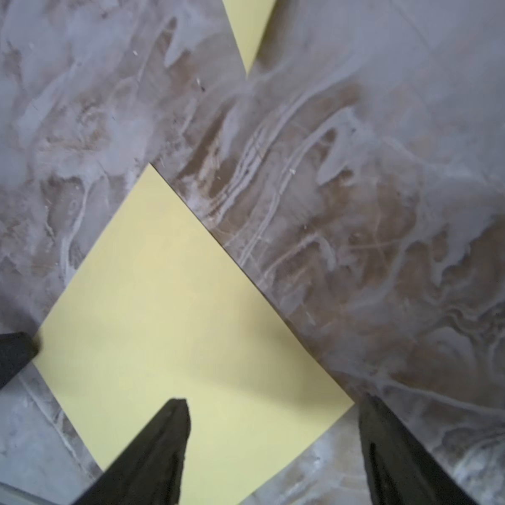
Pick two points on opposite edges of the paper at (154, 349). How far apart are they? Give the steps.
Actual span ~ 14.5 cm
Edge pixels: (82, 264), (266, 480)
Span in the image = sqrt((266 - 82)**2 + (480 - 264)**2) = 284 px
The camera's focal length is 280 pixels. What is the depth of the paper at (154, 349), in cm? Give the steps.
Distance from the camera = focal length * actual span / span in the image = 280 * 14.5 / 284 = 14.3 cm
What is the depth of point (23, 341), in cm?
16.7
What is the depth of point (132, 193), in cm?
14.9
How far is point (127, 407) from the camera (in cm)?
15.9
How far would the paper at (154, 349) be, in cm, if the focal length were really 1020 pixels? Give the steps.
Distance from the camera = focal length * actual span / span in the image = 1020 * 14.5 / 284 = 52.1 cm
